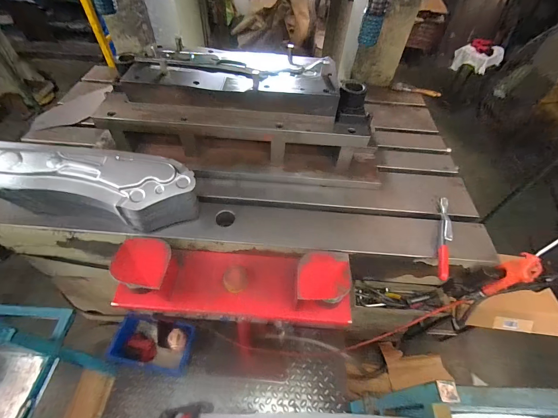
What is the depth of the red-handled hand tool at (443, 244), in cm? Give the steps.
Edges: (446, 198), (443, 281)
Actual size across the line of sight ≈ 21.0 cm
Size in the image = √((446 - 443)² + (281 - 198)²) = 83 px
Focal length ≈ 270 px
Depth = focal length × actual size / size in the image = 270 × 21.0 / 83 = 68.3 cm
